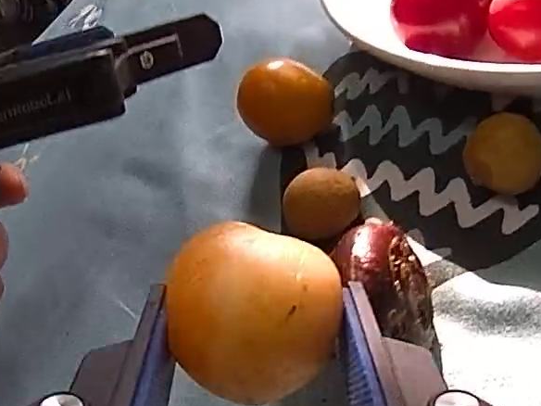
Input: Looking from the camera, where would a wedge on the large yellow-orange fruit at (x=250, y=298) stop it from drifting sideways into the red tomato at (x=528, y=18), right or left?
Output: right
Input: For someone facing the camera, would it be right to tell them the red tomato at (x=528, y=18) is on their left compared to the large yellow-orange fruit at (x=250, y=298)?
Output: yes
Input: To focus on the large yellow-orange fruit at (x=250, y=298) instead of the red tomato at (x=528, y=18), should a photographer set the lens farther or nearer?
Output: nearer
